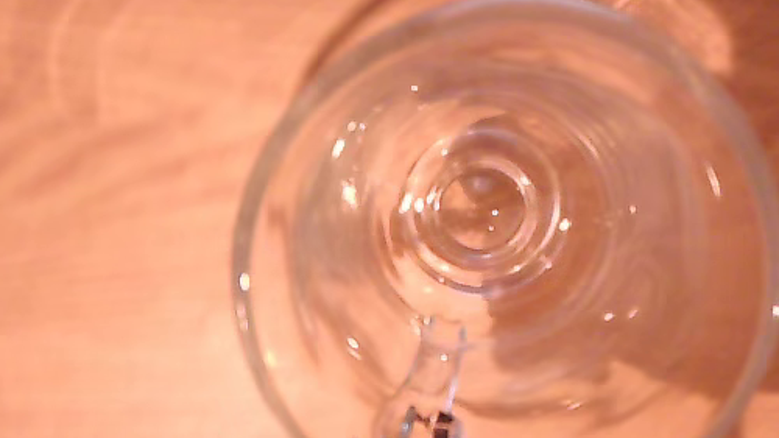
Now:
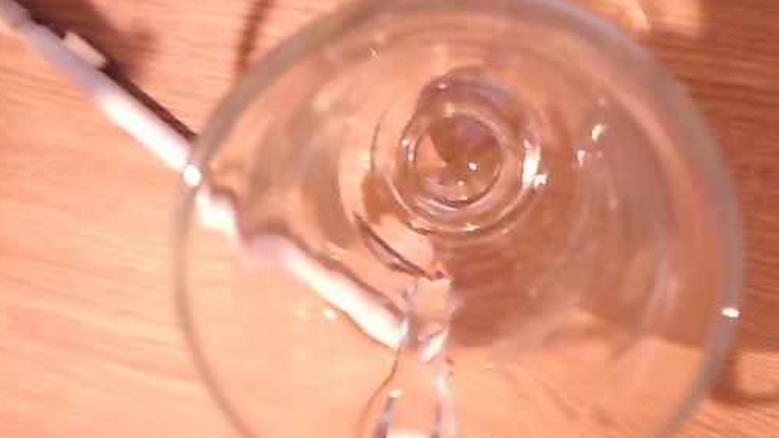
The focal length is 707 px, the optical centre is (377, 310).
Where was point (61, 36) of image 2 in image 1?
out of view
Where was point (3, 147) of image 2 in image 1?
out of view
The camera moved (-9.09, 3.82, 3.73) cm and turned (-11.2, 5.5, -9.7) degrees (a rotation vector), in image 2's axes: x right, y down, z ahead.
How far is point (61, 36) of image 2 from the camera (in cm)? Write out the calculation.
In image 1: out of view, so can't triangulate
Depth by eye ≈ 18.6 cm
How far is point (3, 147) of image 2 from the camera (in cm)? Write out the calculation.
In image 1: out of view, so can't triangulate
Depth by eye ≈ 19.9 cm
